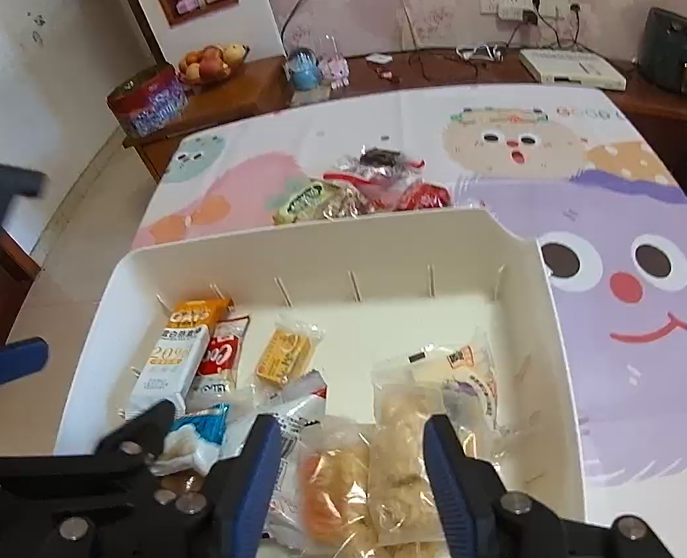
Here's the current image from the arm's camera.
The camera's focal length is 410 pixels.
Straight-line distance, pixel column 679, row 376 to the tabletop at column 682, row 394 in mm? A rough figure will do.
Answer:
14
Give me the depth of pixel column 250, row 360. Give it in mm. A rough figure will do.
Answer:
312
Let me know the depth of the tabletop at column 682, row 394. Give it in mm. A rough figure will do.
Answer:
216
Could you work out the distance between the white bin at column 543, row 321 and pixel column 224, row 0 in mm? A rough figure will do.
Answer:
1484
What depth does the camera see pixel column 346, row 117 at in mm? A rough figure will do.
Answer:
521
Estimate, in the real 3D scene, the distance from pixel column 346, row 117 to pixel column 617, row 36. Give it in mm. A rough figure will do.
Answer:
1416
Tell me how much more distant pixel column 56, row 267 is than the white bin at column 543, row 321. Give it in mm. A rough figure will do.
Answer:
1452
